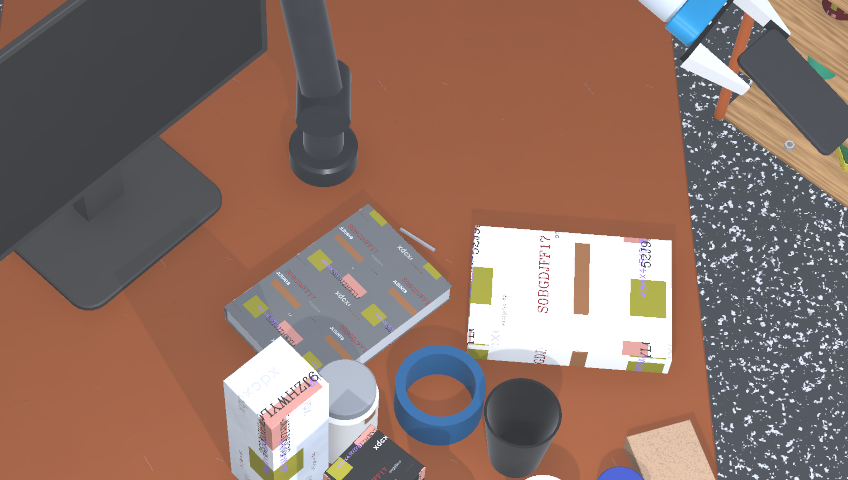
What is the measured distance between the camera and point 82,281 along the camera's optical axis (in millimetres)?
2150

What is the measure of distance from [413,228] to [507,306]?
0.162 m

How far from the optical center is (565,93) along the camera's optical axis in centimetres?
233.0

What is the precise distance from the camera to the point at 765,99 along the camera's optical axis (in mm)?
3463

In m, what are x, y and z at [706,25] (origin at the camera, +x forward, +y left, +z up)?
(2.087, -0.307, 0.233)

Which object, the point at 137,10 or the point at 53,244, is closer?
the point at 137,10

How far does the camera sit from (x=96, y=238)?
2.180 m

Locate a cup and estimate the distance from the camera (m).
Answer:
[520,424], 2.072 m

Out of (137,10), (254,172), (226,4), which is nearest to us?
(137,10)

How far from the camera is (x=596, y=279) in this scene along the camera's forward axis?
2.155 m

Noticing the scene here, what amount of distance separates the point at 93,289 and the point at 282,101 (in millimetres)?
338

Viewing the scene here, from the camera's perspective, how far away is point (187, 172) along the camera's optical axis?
2.233 m

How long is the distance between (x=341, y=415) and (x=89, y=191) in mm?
420

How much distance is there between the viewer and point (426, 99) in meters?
2.315

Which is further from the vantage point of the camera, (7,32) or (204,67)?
(7,32)

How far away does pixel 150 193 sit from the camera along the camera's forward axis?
2.215 metres

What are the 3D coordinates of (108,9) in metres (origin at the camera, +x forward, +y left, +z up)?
(1.925, 0.316, 0.231)

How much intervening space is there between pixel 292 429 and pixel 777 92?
2.158 ft
